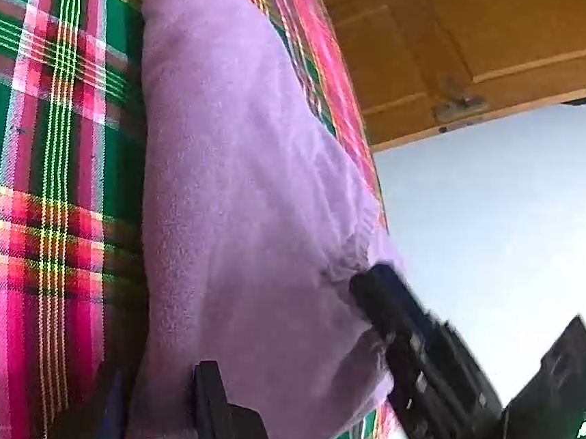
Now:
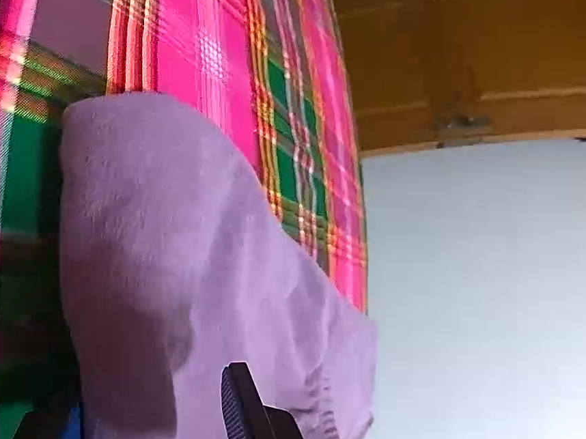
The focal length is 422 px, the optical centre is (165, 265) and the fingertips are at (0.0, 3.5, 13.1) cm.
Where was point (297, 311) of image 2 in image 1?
[325, 173]
